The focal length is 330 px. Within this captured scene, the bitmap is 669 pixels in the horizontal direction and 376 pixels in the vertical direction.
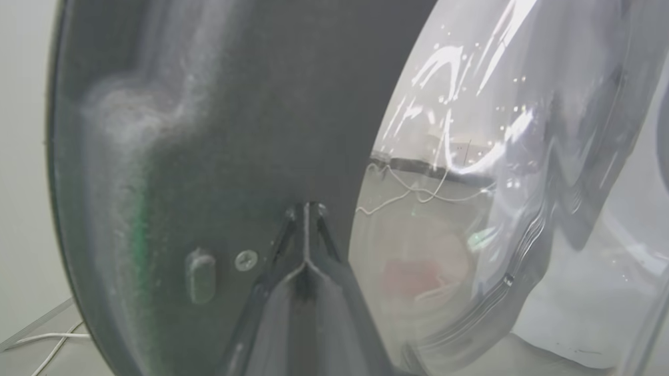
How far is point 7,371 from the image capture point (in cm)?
68.2

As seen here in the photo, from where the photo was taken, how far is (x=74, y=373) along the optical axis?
672mm

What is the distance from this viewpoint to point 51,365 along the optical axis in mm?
694

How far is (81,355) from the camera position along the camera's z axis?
0.717 meters

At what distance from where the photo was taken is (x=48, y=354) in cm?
72.2

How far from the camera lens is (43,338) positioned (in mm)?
766

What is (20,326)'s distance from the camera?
2.481ft

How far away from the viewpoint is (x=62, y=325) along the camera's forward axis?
2.631ft

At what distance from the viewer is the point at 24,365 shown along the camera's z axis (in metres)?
0.697
